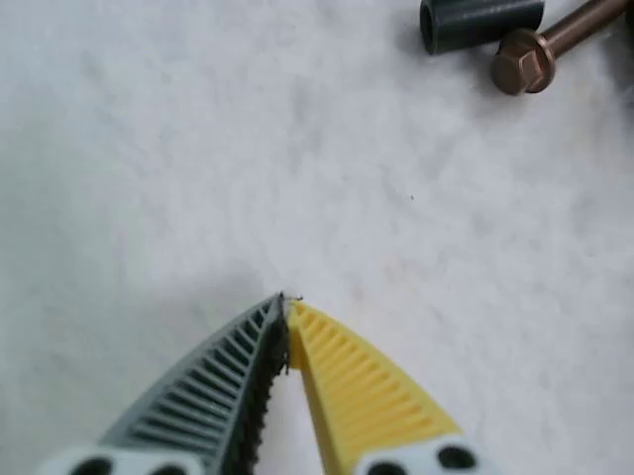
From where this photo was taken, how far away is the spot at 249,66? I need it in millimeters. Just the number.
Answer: 140
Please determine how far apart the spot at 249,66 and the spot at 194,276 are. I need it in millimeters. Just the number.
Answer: 67
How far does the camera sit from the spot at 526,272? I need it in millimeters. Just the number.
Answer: 131
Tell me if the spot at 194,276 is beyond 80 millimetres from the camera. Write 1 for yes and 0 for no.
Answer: 1
